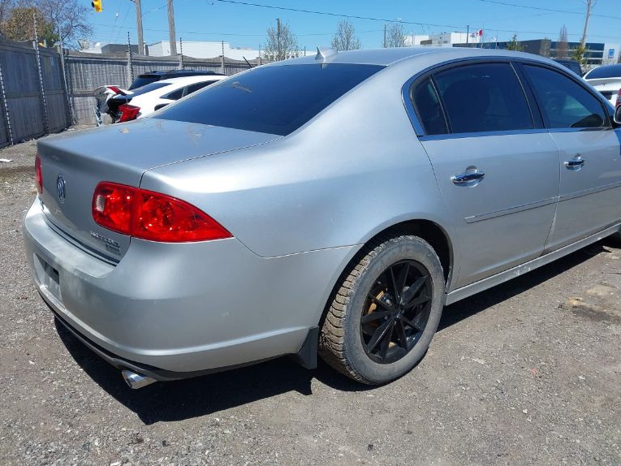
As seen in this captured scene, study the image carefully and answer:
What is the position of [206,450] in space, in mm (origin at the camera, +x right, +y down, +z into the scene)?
(-443, 930, 2414)

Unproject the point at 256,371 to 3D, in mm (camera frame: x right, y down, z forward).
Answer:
(-292, 755, 3085)

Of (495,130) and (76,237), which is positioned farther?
(495,130)

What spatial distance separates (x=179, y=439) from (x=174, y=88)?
8007 millimetres

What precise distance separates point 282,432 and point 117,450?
0.71 metres

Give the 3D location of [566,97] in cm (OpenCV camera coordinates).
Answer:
(180, -96, 397)

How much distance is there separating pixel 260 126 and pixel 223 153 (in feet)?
1.47

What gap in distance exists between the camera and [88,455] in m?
2.37

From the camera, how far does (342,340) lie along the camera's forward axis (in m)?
2.61

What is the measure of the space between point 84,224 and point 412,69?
1.83 m

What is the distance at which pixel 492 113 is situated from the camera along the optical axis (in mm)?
3364

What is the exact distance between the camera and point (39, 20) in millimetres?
39108

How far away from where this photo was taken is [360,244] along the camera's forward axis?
99.3 inches

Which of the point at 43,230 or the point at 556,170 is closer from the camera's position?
the point at 43,230

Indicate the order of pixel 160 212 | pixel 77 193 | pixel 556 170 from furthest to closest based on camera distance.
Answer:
pixel 556 170, pixel 77 193, pixel 160 212

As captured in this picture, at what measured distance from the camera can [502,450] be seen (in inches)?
95.9

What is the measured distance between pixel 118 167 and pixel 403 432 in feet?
5.57

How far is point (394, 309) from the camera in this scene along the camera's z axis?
9.37 ft

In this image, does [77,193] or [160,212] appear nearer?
[160,212]

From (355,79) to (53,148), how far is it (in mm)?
1543

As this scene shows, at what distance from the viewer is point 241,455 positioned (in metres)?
2.39

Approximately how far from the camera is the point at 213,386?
293cm

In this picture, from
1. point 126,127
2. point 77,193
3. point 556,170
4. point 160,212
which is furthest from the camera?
point 556,170
